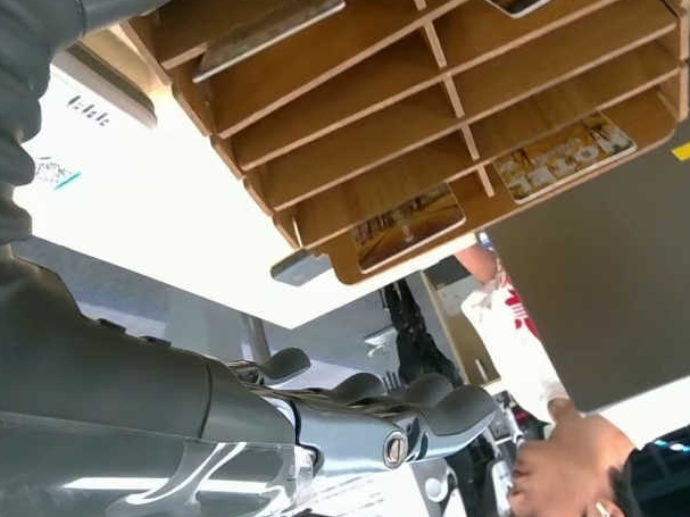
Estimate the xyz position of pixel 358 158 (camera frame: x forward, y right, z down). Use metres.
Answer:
(0.225, 0.007, -0.046)

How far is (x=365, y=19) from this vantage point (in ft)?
0.631

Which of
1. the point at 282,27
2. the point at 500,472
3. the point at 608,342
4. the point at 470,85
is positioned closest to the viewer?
the point at 282,27

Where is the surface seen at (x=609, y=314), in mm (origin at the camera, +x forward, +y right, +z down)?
(289, 161, 34)

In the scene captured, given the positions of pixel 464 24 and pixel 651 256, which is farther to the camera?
pixel 651 256

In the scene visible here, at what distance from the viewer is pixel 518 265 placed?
333mm

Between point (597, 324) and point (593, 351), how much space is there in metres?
0.018

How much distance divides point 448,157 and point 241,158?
9.8 cm

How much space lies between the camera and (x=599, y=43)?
20.3 centimetres

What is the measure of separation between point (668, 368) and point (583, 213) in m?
0.117

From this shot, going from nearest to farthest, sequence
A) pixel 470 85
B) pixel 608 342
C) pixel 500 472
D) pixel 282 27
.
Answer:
pixel 282 27
pixel 470 85
pixel 608 342
pixel 500 472

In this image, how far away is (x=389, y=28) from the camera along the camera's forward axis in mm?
188

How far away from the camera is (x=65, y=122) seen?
25.7 centimetres

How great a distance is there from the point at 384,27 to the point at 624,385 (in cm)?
22.8

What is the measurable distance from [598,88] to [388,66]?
99mm

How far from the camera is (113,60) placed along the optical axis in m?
0.254

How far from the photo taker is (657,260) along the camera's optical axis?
11.53 inches

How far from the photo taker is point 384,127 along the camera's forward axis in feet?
0.733

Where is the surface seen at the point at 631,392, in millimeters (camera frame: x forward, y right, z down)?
(264, 159, 75)

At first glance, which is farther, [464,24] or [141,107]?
[141,107]

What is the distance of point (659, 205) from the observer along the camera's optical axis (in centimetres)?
31.0

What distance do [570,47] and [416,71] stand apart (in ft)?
0.224

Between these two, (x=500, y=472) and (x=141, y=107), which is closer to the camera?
(x=141, y=107)
